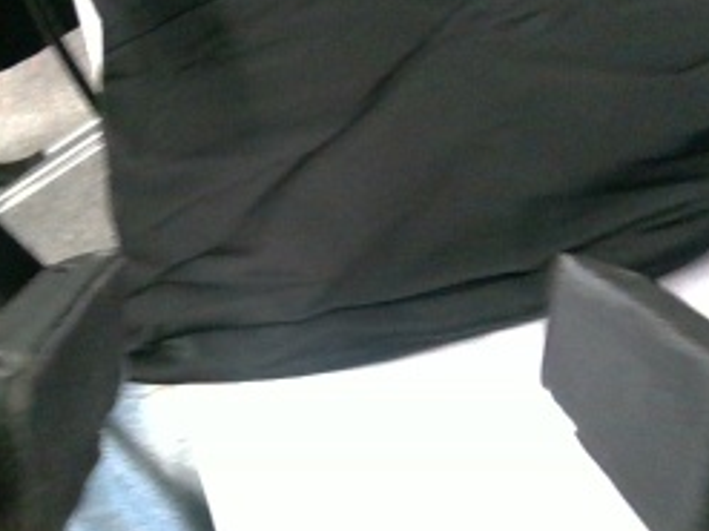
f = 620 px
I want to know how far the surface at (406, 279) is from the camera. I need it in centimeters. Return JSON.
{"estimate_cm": 15.3}
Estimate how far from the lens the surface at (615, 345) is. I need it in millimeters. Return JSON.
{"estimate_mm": 88}
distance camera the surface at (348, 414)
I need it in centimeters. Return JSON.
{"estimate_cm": 14.6}
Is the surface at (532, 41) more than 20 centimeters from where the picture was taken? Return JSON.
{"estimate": false}
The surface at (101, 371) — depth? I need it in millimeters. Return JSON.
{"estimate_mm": 83}
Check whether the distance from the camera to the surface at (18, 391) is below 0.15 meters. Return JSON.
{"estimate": true}
